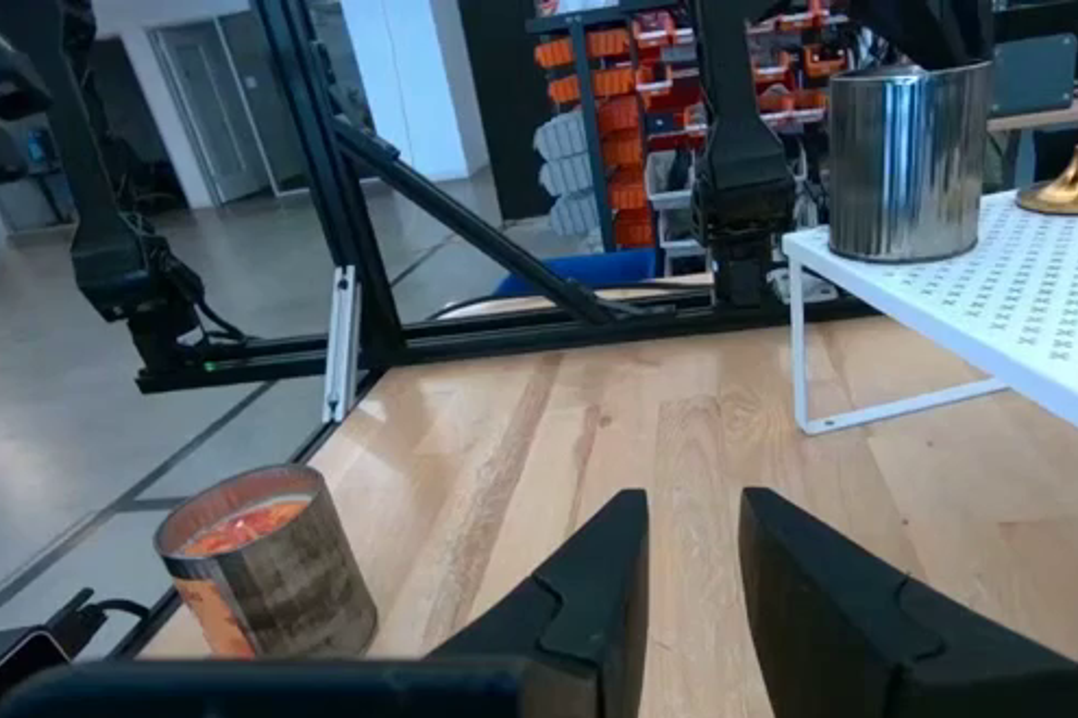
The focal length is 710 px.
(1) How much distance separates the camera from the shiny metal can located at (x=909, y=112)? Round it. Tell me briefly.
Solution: Roughly 0.33 m from the viewpoint.
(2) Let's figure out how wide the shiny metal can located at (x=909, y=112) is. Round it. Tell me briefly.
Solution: About 0.07 m across.
